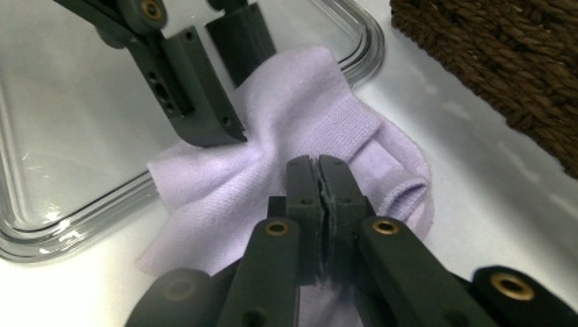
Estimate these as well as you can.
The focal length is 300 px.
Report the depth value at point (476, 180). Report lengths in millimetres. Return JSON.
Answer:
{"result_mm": 119}
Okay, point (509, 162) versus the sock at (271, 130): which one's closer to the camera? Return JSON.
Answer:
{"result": "sock at (271, 130)"}
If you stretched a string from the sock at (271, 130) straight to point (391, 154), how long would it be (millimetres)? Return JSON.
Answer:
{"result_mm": 41}
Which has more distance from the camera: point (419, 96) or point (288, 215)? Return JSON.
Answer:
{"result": "point (419, 96)"}
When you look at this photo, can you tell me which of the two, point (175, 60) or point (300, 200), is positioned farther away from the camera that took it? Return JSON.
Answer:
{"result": "point (175, 60)"}
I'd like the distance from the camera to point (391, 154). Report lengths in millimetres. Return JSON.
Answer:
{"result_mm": 99}
